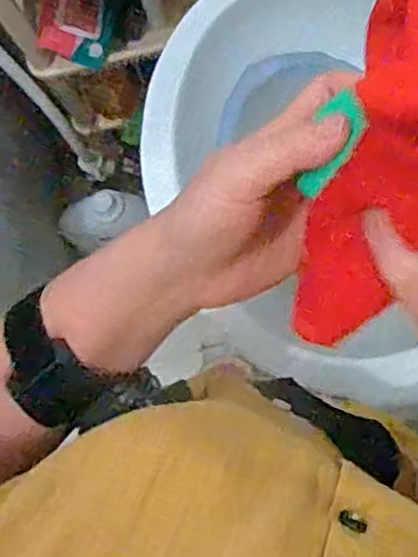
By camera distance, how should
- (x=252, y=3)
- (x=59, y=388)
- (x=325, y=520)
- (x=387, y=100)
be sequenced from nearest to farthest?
(x=387, y=100) < (x=325, y=520) < (x=59, y=388) < (x=252, y=3)

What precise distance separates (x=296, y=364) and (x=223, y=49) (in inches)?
14.00

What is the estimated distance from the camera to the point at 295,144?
27.5 cm

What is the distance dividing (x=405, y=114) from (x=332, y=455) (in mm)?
179

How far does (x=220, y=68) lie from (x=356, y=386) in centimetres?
37.3

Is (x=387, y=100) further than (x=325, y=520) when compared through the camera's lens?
No

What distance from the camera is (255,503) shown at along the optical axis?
284 mm

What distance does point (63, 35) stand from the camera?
886mm

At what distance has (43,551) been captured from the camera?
255 millimetres

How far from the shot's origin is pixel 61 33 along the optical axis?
88.4 cm

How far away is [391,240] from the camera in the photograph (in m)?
0.253

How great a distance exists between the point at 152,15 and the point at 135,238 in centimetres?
74.1

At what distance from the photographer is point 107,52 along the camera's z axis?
93.7 centimetres

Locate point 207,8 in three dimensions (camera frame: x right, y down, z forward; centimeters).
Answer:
(-0.4, -30.3, 71.8)

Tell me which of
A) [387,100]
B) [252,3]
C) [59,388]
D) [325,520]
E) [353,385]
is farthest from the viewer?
[252,3]

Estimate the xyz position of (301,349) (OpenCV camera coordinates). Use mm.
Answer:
(88, 62, 641)

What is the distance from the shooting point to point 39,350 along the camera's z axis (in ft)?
1.142

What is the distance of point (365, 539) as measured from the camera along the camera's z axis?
294 millimetres

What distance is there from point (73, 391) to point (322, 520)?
13.5 centimetres

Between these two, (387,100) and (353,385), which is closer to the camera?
(387,100)

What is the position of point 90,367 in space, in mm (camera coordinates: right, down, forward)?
(-55, 40, 352)
